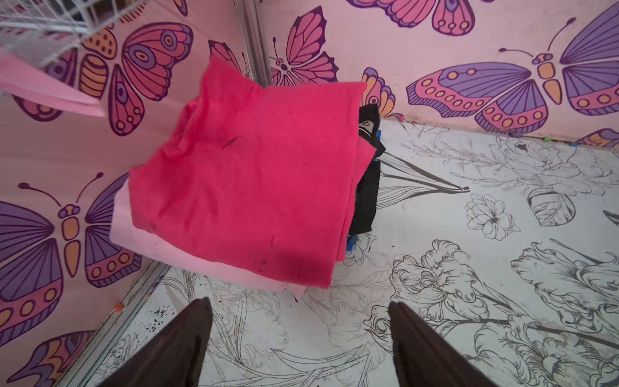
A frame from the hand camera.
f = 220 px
Q1. Is the 30 cm opening of the gripper wide enough for the folded crimson cloth t-shirt at column 254, row 174? Answer yes or no.
A1. yes

Q2. State whether the folded crimson cloth t-shirt at column 254, row 174 lies to the right or left of the dark cloth t-shirt at column 366, row 197 as seen in the image.
A2. left

